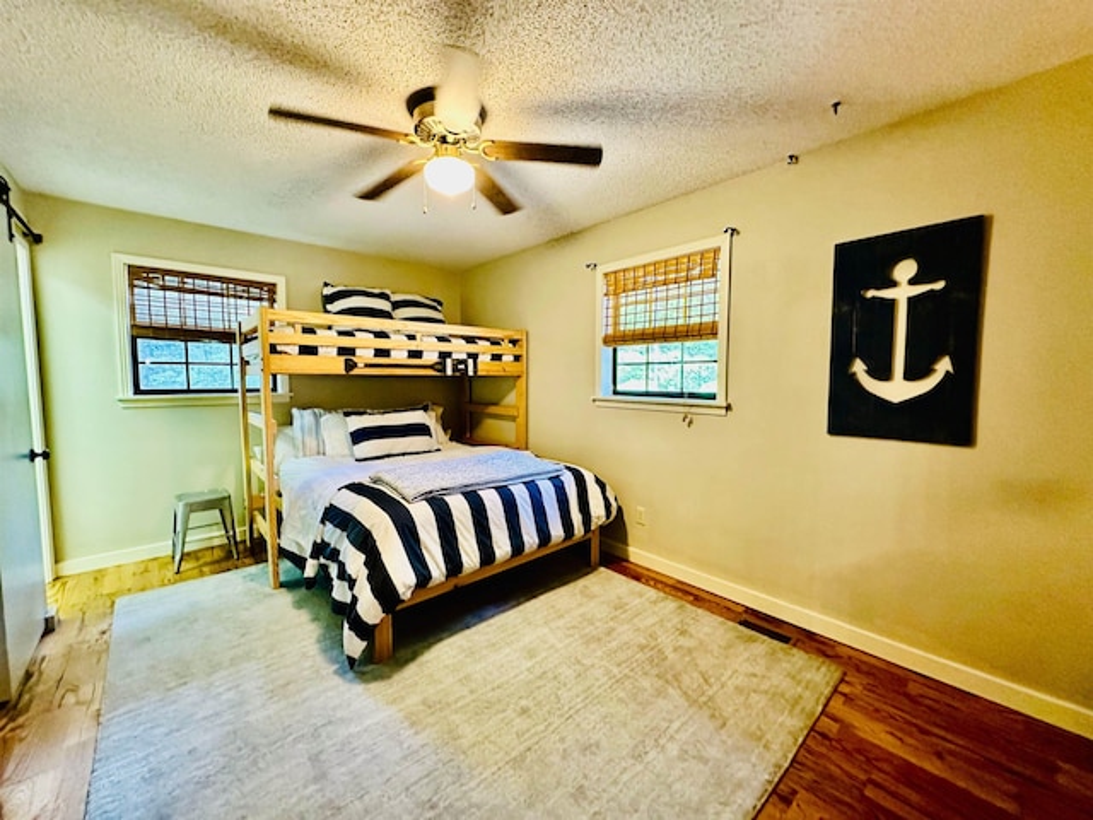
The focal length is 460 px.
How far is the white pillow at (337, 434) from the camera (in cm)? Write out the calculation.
Endpoints: (332, 412), (338, 457)
True size: about 34.2 cm
Size in pixels = sqrt((338 - 332)^2 + (457 - 412)^2) = 45 px
Distance from the camera = focal length * true size / size in pixels = 460 * 34.2 / 45 = 349.6 cm
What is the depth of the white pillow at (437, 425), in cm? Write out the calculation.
Endpoints: (432, 404), (446, 445)
True size: about 37.2 cm
Size in pixels = sqrt((446 - 432)^2 + (445 - 404)^2) = 43 px
Distance from the camera = focal length * true size / size in pixels = 460 * 37.2 / 43 = 398.0 cm
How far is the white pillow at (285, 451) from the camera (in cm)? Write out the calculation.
Endpoints: (279, 427), (279, 471)
True size: about 31.1 cm
Size in pixels = 471 - 427 = 44 px
Distance from the camera = focal length * true size / size in pixels = 460 * 31.1 / 44 = 325.1 cm
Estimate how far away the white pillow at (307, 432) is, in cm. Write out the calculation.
Endpoints: (307, 408), (307, 456)
True size: about 35.4 cm
Size in pixels = 456 - 408 = 48 px
Distance from the camera = focal length * true size / size in pixels = 460 * 35.4 / 48 = 339.2 cm
